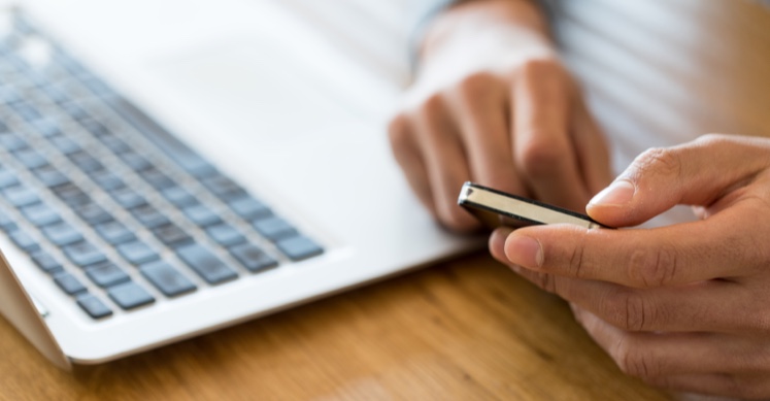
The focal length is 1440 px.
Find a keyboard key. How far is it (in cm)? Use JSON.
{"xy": [206, 264], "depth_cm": 59.8}
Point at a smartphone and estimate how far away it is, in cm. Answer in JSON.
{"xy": [515, 209], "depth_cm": 52.1}
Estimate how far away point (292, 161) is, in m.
0.692
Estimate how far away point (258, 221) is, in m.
0.632
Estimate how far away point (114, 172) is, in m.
0.654
